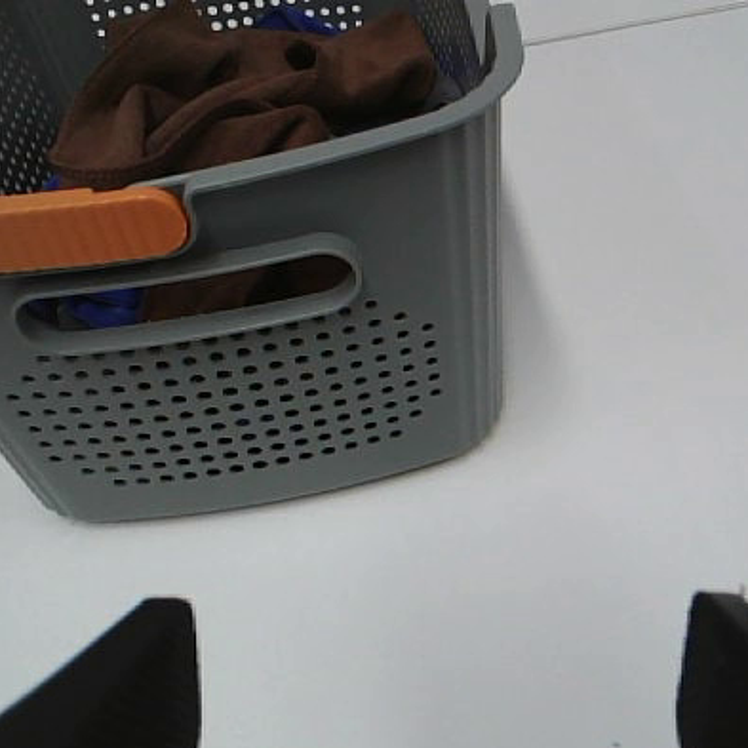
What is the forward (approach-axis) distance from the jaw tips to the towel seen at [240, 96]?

about 34.4cm

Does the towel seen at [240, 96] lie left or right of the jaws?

left

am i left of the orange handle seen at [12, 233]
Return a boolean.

false

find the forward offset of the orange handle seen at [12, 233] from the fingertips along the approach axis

about 19.2cm

